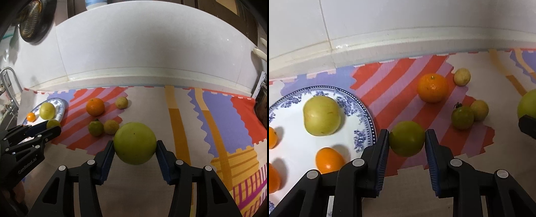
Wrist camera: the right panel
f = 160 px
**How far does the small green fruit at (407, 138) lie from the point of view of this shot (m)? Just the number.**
0.111

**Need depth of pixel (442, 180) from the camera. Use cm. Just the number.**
7.2

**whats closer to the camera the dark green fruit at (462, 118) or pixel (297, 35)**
dark green fruit at (462, 118)

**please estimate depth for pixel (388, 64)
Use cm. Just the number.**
26.2

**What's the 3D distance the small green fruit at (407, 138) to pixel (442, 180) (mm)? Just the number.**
45

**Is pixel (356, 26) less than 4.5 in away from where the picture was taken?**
nope

